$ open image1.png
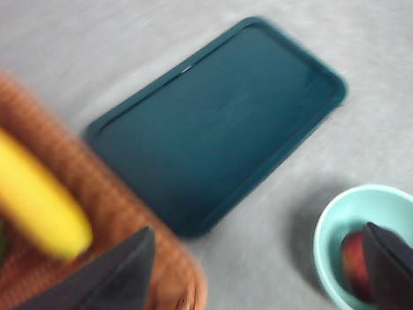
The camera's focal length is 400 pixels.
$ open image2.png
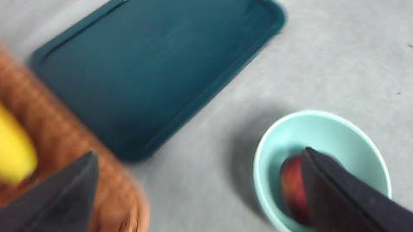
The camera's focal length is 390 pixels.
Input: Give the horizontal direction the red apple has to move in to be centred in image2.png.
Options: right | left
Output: left
